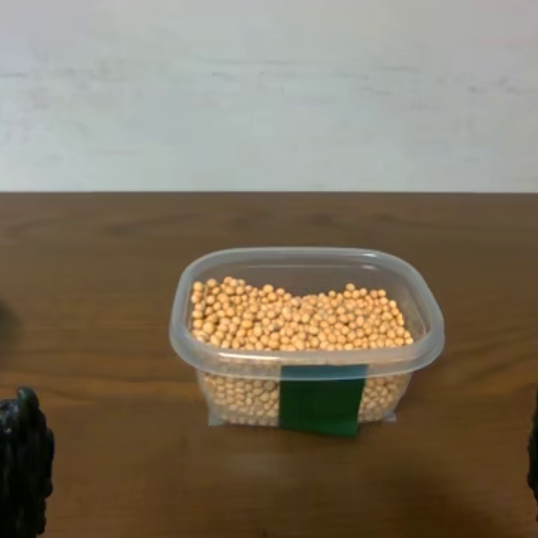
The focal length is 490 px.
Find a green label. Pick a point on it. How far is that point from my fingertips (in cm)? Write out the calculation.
Where the fingertips would meet: pixel (278, 444), depth: about 9.5 cm
Green label: pixel (319, 402), depth: about 27.2 cm
Ahead = object depth - fingertip depth = 27.2 - 9.5 = 17.7 cm
Right of the fingertips: about 2.3 cm
Down from the fingertips: about 4.2 cm
Distance = sqrt(ahead^2 + right^2 + down^2) = sqrt(17.7^2 + 2.3^2 + 4.2^2) = 18.3 cm
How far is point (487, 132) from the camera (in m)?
0.610
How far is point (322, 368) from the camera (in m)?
0.247
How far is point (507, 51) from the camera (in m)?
0.562
